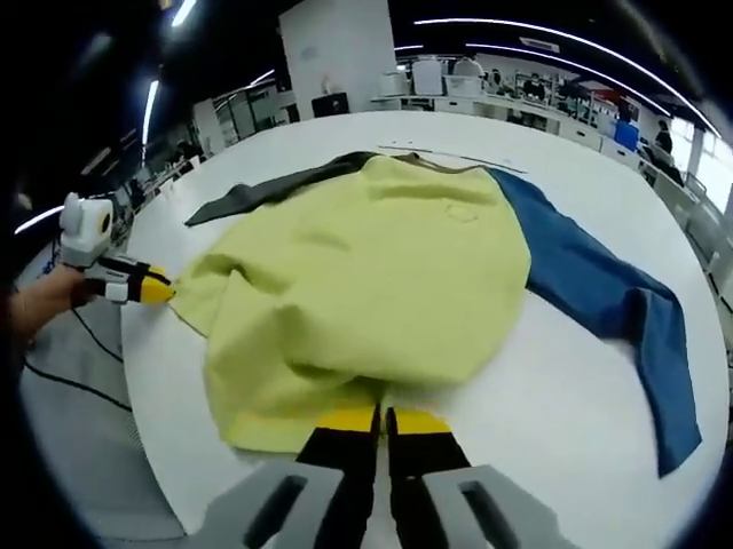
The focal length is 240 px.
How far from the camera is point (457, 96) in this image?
149.5 centimetres

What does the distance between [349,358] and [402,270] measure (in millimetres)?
77

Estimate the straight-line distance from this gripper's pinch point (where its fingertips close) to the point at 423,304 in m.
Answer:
0.053

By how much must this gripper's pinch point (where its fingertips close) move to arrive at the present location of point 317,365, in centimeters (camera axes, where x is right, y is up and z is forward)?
(-4.2, 1.8, -1.0)

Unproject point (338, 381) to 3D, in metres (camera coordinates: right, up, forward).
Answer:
(-0.021, -0.046, 0.120)

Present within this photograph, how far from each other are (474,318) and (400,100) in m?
2.950

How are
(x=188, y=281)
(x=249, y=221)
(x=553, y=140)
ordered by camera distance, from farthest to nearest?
(x=553, y=140) → (x=249, y=221) → (x=188, y=281)

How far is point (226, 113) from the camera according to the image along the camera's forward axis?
11.511 ft

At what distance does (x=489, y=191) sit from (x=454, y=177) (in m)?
0.047

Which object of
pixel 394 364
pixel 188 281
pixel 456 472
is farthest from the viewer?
pixel 188 281

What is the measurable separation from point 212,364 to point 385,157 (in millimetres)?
316

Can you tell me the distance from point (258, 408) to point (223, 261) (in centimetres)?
16.7

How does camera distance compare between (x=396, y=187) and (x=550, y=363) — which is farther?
(x=396, y=187)

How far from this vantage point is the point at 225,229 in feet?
0.951

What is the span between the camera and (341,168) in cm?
32.8

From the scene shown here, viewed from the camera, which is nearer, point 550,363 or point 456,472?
point 456,472

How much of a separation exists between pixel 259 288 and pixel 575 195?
1.392 ft

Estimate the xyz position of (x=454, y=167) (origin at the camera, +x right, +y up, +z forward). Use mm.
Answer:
(114, 189, 315)

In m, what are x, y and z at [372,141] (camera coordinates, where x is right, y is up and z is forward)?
(-0.011, 0.342, 0.465)

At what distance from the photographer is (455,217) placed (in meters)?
0.215

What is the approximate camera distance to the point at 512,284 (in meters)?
0.154

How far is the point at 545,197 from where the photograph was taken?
0.223 meters

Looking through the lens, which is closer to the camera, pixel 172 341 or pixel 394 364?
pixel 394 364

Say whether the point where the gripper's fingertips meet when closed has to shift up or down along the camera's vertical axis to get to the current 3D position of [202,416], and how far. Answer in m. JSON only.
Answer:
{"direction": "down", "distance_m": 0.031}

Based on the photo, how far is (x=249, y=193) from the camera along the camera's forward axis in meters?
0.347

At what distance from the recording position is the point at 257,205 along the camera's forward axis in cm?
30.8

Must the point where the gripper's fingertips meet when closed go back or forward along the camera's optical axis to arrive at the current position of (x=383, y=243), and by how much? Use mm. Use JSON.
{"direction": "forward", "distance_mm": 69}
